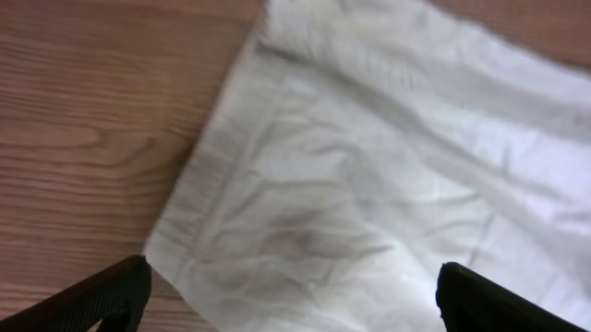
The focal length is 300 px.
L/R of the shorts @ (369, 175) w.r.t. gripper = right
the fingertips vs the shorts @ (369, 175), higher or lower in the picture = lower
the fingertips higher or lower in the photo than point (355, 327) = higher
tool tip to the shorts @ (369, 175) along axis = 130 mm
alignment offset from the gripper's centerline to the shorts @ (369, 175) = 55 mm to the right; 34 mm down
